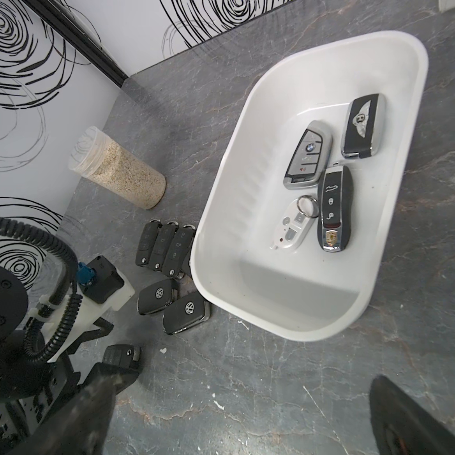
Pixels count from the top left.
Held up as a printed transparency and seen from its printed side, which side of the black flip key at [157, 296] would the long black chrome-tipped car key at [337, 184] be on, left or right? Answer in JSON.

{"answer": "right"}

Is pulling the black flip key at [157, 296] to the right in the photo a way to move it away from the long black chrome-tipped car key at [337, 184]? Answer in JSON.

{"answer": "no"}

